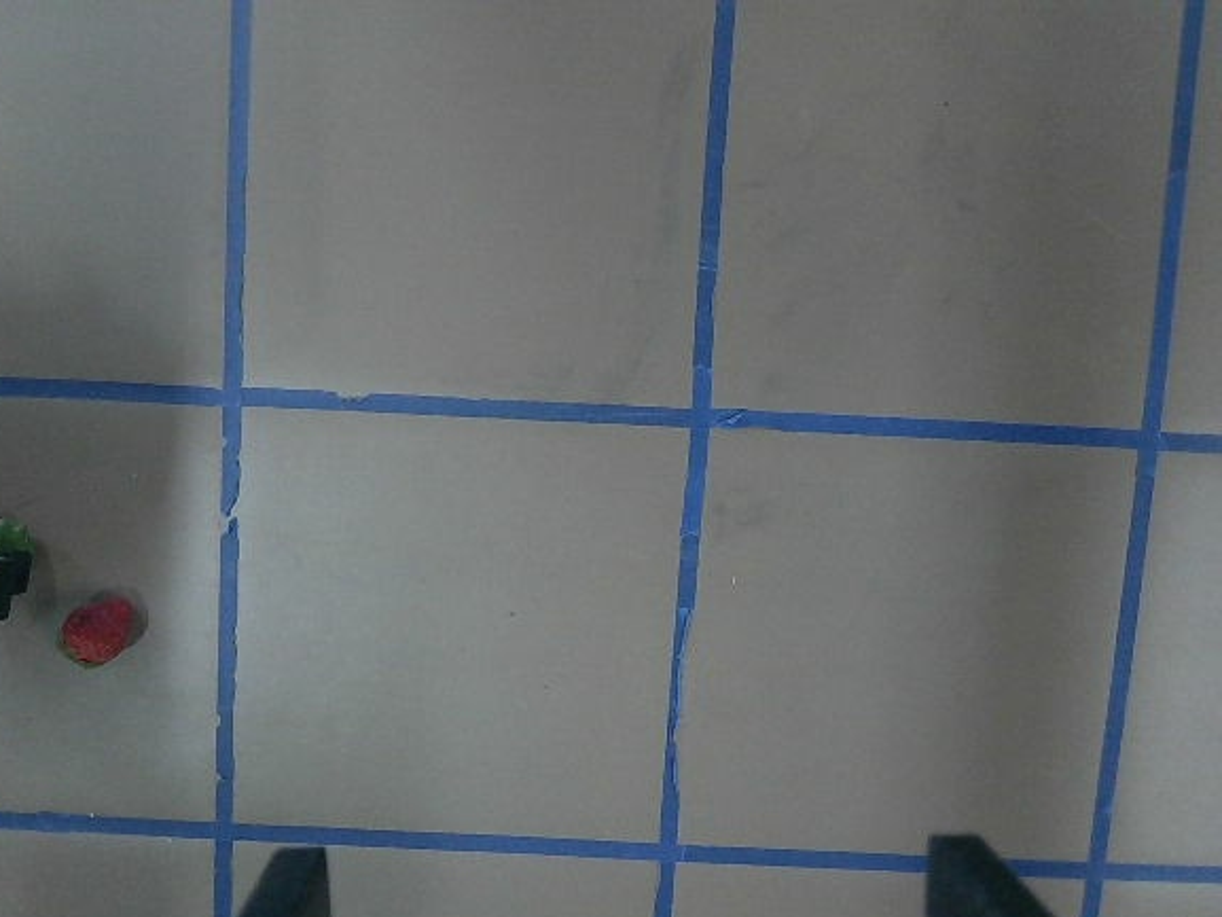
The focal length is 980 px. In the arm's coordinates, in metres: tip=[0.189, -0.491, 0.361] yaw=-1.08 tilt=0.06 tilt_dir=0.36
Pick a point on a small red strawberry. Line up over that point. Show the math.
Small red strawberry: at (100, 630)
Going straight down, the gripper lands at: (573, 588)
Offset right in the image ≈ -0.242 m
Offset up in the image ≈ -0.012 m
Image right, in the arm's axes = (cos(yaw), sin(yaw)) = (cos(-1.08), sin(-1.08)) = (0.471, -0.882)
Image up, in the arm's axes = (-sin(yaw), cos(yaw)) = (0.882, 0.471)
Move = offset right * image right + offset up * image up = -0.242 * (0.471, -0.882) + (-0.012) * (0.882, 0.471) = (-0.125, 0.208) m
New position = tip + move = (0.189, -0.491) + (-0.125, 0.208) = (0.064, -0.283) m
Distance to move = sqrt((-0.125)^2 + 0.208^2) = 0.243 m
Lined up to begin with (within 0.02 m)? 0.243 >= 0.02, so no
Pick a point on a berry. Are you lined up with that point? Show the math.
Berry: at (1, 534)
Going straight down, the gripper lands at: (573, 588)
Offset right in the image ≈ -0.290 m
Offset up in the image ≈ 0.038 m
Image right, in the arm's axes = (cos(yaw), sin(yaw)) = (cos(-1.08), sin(-1.08)) = (0.471, -0.882)
Image up, in the arm's axes = (-sin(yaw), cos(yaw)) = (0.882, 0.471)
Move = offset right * image right + offset up * image up = -0.290 * (0.471, -0.882) + 0.038 * (0.882, 0.471) = (-0.103, 0.274) m
New position = tip + move = (0.189, -0.491) + (-0.103, 0.274) = (0.086, -0.217) m
Distance to move = sqrt((-0.103)^2 + 0.274^2) = 0.293 m
Lined up (within 0.02 m)? 0.293 >= 0.02, so no
